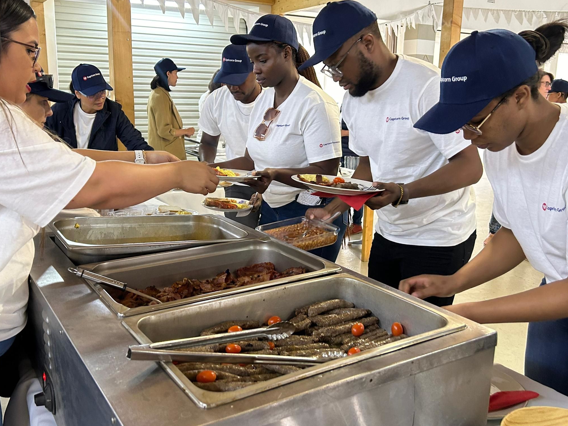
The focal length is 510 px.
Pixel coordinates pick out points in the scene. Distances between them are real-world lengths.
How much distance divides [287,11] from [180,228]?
6764mm

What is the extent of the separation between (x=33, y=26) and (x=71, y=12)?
7.32m

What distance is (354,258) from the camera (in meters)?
5.49

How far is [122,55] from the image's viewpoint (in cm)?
417

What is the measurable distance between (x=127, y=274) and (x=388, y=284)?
1238mm

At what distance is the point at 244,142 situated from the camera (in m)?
3.41

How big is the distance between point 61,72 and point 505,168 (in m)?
7.65

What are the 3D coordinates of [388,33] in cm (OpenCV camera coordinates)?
(171, -293, 842)

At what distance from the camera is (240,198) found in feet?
9.39

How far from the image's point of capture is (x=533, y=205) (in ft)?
4.72

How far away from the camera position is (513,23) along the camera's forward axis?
9.59 metres

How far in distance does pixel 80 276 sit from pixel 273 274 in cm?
56

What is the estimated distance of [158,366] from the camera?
3.15 feet

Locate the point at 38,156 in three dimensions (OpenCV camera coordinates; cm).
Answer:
(-52, -12, 106)

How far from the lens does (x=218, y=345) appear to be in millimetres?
1155

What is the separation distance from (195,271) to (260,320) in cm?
43

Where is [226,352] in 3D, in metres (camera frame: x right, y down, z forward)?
(-0.13, 0.31, 1.14)

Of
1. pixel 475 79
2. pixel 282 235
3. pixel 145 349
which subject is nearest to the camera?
pixel 145 349

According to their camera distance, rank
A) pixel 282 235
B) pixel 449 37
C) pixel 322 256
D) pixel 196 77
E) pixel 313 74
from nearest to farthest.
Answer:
1. pixel 282 235
2. pixel 322 256
3. pixel 313 74
4. pixel 449 37
5. pixel 196 77

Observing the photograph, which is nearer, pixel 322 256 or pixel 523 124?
pixel 523 124

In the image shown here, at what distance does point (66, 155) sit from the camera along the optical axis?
43.4 inches
